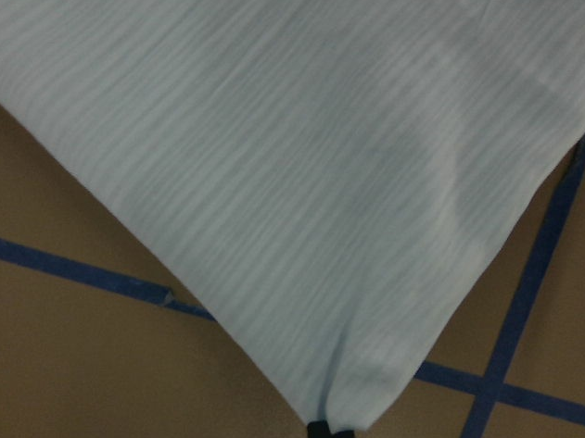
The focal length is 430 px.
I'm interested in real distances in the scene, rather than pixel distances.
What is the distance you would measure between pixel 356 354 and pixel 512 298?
8.7 cm

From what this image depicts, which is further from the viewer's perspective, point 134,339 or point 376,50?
point 134,339

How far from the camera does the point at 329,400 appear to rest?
0.160 meters

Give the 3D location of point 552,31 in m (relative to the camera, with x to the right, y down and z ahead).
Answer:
(0.113, -0.082, 0.185)

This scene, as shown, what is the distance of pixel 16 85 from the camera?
18.1 centimetres

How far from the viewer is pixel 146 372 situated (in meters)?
0.209

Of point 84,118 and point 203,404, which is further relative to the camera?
point 203,404

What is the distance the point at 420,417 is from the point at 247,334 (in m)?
0.101

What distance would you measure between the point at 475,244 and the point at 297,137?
8.8 cm

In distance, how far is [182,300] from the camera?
20.5cm

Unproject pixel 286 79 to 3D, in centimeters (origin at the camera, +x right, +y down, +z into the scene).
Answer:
(-0.3, -6.1, 18.8)

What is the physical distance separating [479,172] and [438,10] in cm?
7.2

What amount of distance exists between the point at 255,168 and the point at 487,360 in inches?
5.60

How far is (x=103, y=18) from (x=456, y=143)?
0.162m

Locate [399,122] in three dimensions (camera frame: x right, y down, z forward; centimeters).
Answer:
(4.5, -4.1, 18.1)

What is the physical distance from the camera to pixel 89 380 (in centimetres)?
21.1

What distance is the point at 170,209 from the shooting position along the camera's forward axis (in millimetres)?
177

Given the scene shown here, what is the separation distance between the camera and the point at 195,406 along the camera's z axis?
211 mm

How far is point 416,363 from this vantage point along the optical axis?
0.168 m

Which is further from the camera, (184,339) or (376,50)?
(184,339)

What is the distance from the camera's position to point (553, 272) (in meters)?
0.199
